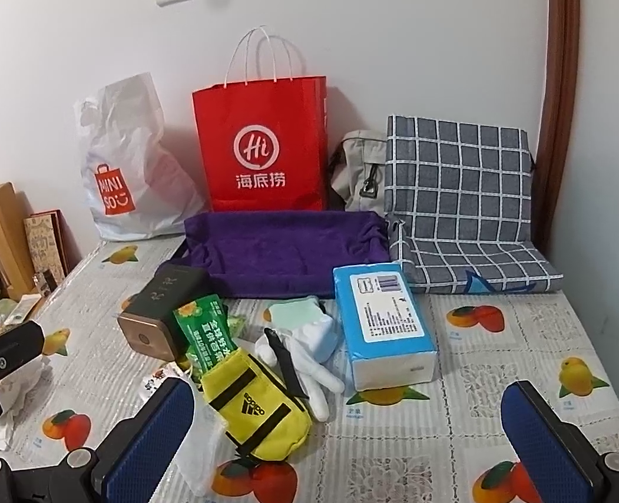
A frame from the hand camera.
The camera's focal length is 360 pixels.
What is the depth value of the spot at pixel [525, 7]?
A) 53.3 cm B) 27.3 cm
A
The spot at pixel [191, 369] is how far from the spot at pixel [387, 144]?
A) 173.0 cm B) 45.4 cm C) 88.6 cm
B
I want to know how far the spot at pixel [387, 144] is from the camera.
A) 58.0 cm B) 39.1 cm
A
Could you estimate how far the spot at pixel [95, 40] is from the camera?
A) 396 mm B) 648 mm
B
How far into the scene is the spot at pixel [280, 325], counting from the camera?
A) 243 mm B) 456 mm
B
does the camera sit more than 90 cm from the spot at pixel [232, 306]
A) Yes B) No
B
